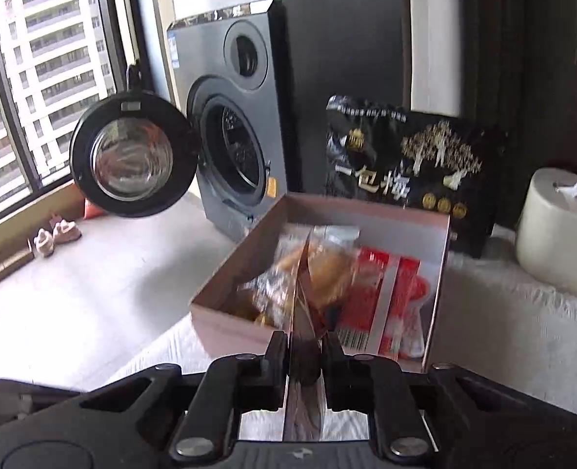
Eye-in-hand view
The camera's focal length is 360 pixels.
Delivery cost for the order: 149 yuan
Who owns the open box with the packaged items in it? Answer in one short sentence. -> I can't tell from the photo who owns the box.
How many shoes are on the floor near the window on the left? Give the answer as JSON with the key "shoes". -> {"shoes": 2}
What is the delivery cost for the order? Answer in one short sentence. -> The delivery cost is 149 yuan.
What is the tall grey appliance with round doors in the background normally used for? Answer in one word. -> Laundry
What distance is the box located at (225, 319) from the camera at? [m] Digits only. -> 0.283
